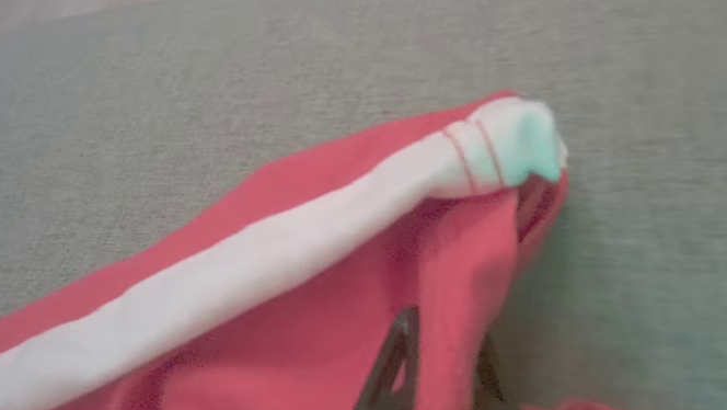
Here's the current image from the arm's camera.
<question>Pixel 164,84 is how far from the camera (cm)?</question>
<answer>21.2</answer>
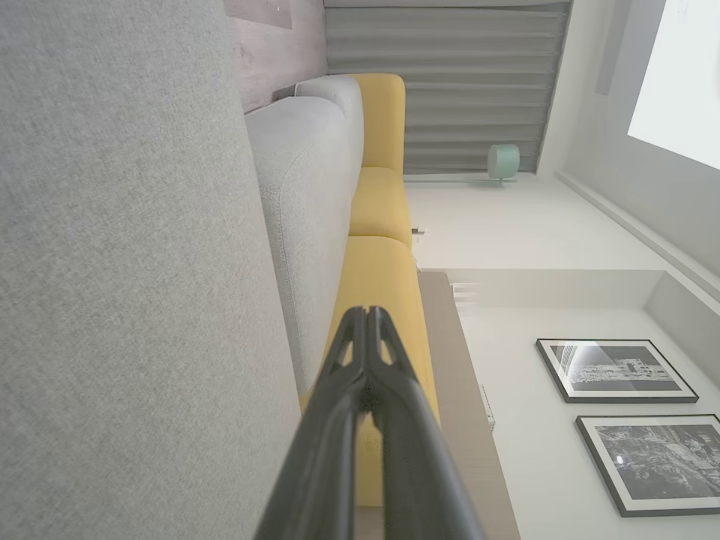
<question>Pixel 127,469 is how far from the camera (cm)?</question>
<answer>17.6</answer>
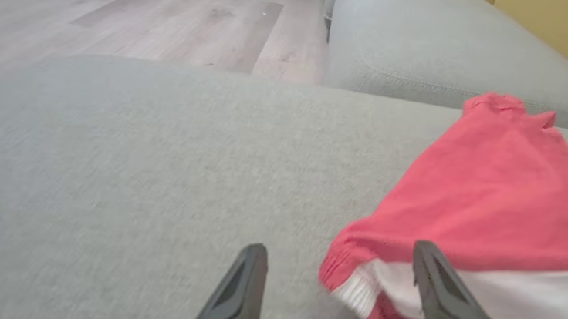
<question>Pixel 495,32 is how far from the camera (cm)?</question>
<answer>87.8</answer>
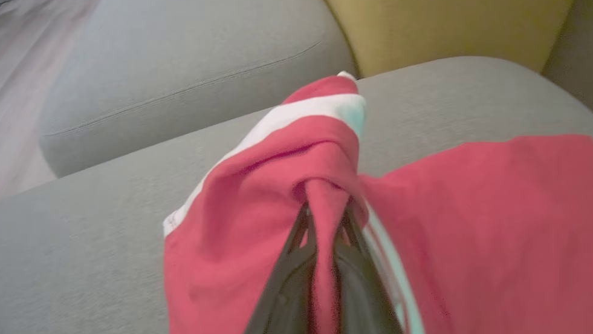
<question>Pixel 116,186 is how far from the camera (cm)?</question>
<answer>30.0</answer>
